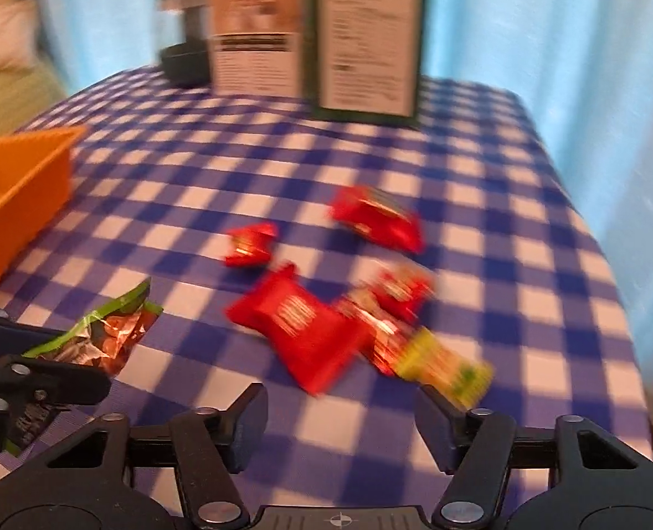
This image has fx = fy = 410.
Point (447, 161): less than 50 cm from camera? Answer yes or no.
yes

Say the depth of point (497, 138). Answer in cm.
42.9 cm

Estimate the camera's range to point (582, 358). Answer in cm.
21.1 cm

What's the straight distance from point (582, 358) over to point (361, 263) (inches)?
6.2 in

